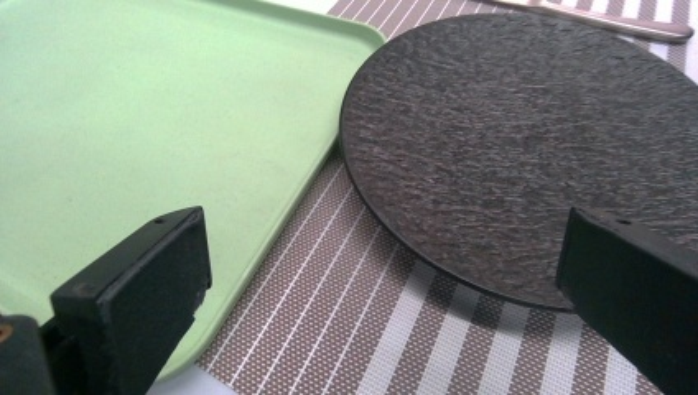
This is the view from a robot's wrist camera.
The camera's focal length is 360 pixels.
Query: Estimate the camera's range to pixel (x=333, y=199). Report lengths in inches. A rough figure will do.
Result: 8
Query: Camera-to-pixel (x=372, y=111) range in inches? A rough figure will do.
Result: 8
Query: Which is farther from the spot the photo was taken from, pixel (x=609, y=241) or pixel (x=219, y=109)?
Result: pixel (x=219, y=109)
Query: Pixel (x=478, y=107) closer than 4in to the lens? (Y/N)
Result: N.
